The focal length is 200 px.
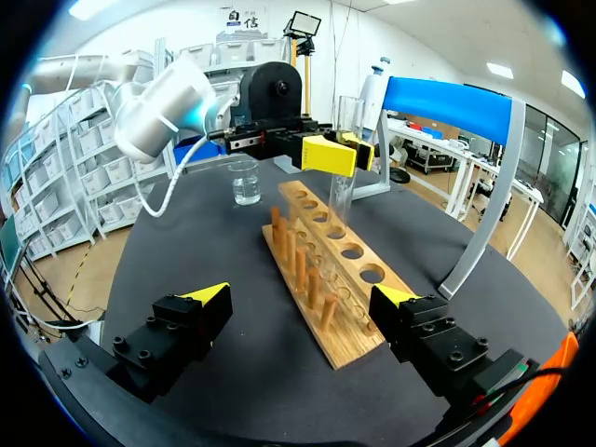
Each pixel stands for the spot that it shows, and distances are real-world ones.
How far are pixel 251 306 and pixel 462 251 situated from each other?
358 millimetres

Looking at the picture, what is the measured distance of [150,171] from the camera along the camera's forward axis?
1.394 metres

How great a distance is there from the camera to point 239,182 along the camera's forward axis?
381 millimetres

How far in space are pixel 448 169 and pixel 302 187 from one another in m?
3.982

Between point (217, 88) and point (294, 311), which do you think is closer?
point (294, 311)

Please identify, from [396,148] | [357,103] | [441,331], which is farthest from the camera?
[396,148]

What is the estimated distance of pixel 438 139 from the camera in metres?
1.543

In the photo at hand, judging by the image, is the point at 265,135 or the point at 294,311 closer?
the point at 265,135

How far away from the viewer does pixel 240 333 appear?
18.1 cm

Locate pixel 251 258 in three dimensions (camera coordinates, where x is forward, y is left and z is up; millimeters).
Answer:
(280, 74, -61)

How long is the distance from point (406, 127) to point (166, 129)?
2.218m

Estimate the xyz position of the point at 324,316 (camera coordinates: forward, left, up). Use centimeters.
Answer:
(15.7, -2.0, -8.7)

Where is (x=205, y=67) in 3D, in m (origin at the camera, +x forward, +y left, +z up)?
(1.131, 0.803, 1.245)

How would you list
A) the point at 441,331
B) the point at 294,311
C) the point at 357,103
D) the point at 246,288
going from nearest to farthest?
the point at 441,331, the point at 357,103, the point at 294,311, the point at 246,288

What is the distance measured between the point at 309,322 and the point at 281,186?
188mm

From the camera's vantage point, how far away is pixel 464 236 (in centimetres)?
30.0

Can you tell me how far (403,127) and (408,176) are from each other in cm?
60.0

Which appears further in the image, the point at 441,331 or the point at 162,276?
the point at 162,276

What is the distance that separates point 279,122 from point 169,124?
0.659ft

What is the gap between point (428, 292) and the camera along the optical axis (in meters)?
0.212

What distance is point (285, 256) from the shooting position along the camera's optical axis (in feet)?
0.847

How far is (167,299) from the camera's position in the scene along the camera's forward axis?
0.070 m

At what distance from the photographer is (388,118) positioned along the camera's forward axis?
6.092 ft
